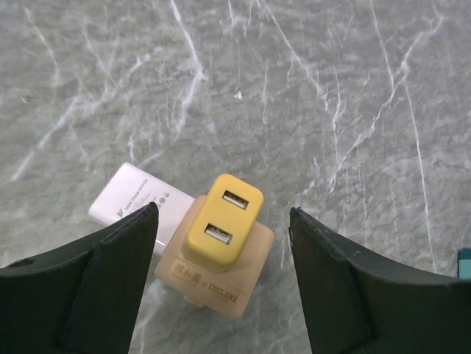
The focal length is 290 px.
The distance from the fingertips to the yellow two-port charger is 1.9cm.
Relative to the jaws, the side-to-side position of the beige socket block is 0.5cm left.
